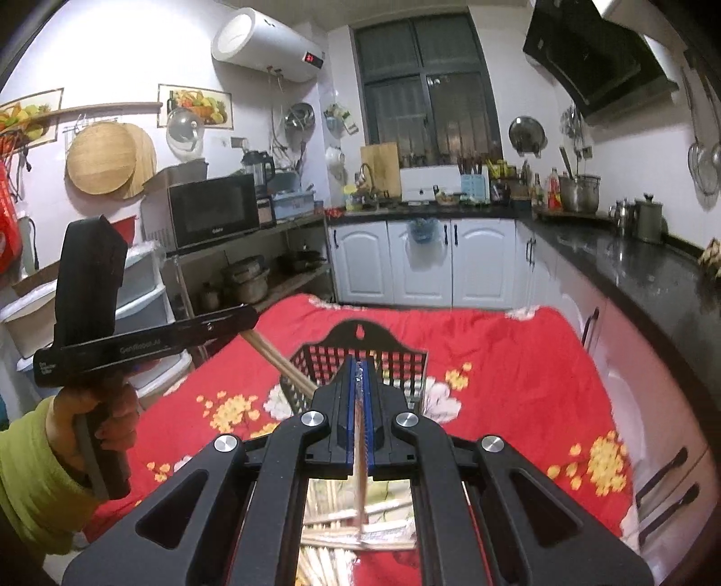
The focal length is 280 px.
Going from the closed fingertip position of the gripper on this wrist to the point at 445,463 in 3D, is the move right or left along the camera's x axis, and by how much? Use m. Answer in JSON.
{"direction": "right", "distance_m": 0.021}

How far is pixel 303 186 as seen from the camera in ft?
6.909

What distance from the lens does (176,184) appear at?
0.852 metres

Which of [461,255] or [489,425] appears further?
[461,255]

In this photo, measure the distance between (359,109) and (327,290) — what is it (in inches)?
62.27

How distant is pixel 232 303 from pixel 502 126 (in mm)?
2235

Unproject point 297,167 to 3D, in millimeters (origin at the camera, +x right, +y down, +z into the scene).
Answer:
(-488, -1027, 2010)

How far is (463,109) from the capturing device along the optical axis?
1.781 metres

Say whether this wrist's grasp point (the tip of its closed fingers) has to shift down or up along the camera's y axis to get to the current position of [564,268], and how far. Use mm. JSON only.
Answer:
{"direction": "up", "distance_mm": 116}

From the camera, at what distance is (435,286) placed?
5.876ft

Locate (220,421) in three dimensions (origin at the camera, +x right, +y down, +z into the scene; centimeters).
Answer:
(-23.4, 21.4, 39.4)

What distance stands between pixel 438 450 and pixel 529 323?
59.6 centimetres

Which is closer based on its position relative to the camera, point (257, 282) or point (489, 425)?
point (489, 425)

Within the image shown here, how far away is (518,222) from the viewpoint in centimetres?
134.7

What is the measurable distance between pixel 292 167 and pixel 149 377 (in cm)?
182.3

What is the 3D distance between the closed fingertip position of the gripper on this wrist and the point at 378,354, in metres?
0.229

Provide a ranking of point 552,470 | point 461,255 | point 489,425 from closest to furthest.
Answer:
point 552,470
point 489,425
point 461,255

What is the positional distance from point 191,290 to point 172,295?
134mm

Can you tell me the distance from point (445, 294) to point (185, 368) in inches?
61.70

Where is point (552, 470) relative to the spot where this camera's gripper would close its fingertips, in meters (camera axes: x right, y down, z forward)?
(0.228, 0.170, 0.087)

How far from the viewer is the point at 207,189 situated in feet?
3.085

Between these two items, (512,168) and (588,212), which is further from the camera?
(512,168)

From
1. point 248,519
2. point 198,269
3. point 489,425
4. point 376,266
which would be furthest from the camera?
point 376,266

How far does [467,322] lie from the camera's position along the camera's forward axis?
0.602 metres

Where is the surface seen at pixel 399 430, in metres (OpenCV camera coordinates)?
(0.012, 0.040, 0.075)

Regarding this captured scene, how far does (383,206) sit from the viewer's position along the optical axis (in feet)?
6.998

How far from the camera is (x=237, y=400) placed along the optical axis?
1.451ft
